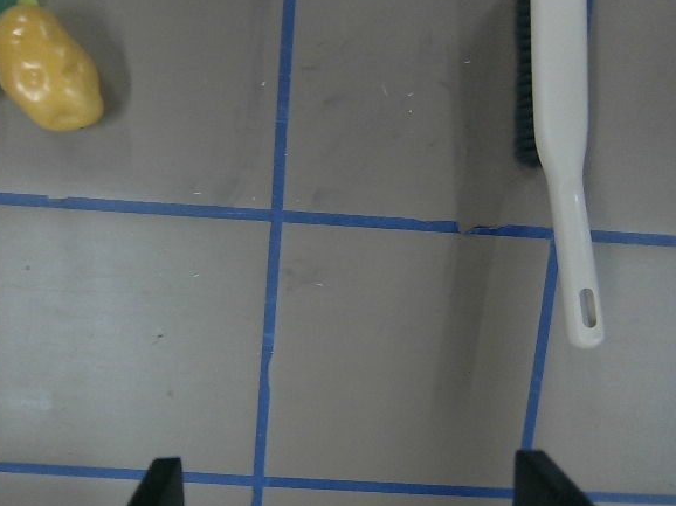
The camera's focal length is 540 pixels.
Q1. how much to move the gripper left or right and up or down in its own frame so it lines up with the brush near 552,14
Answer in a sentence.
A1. Shift 162 mm to the right and 215 mm up.

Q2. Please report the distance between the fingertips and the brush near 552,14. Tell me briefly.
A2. Close to 366 mm.

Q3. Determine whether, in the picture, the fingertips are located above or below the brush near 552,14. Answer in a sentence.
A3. The fingertips appear below the brush near 552,14 in the picture.

